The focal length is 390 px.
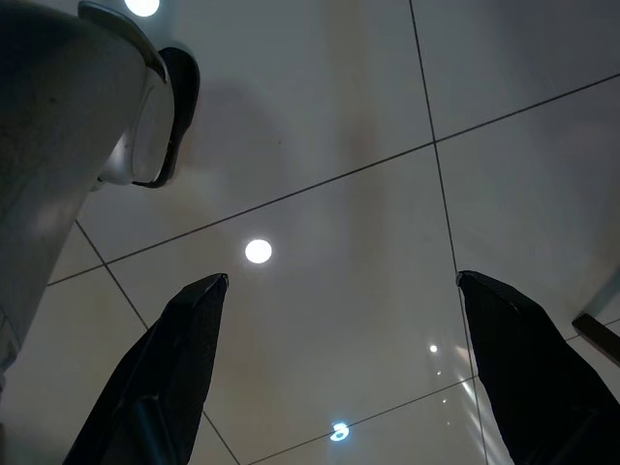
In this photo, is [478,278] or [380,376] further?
[380,376]

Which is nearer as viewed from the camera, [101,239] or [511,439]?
[511,439]

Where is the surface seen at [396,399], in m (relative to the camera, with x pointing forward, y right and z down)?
(0.851, 0.187, 0.374)

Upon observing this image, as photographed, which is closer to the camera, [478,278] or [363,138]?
[478,278]

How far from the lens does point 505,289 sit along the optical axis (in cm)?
9.7

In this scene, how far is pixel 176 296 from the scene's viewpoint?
0.297 ft

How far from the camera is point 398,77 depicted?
0.615m

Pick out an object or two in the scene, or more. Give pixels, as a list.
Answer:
- silver robot leg (58, 146)

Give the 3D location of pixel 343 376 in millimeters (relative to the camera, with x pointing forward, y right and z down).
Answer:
(808, 68, 306)

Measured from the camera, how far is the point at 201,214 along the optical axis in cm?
62.2

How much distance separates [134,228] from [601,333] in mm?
954

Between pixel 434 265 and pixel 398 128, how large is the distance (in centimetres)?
27.3

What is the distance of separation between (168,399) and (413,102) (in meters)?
0.640

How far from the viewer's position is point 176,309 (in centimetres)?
8.4

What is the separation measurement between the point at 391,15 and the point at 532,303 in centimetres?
60.1

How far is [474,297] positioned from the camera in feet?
0.345

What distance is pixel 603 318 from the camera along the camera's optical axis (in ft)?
2.877

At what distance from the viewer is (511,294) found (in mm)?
93
